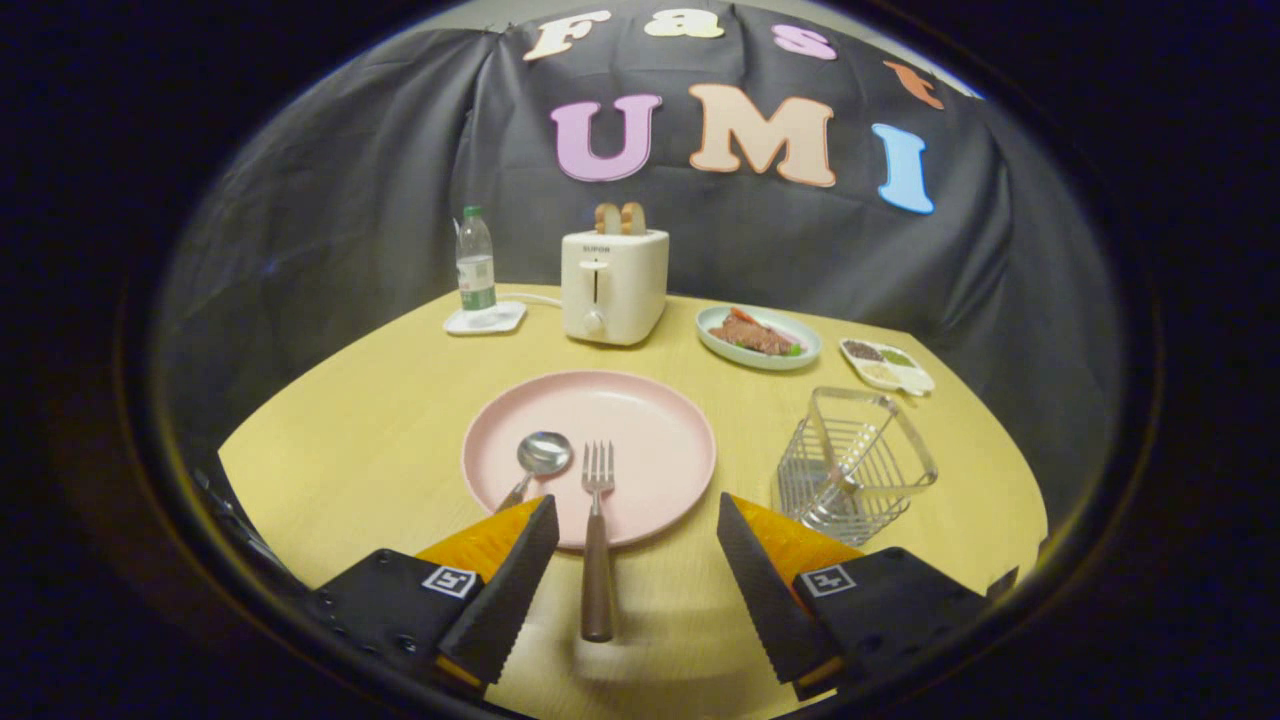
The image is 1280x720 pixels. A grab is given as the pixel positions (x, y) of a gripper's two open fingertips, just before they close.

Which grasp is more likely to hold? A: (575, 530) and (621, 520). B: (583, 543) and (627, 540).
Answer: A

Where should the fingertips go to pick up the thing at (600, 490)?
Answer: [[561, 510], [632, 506]]

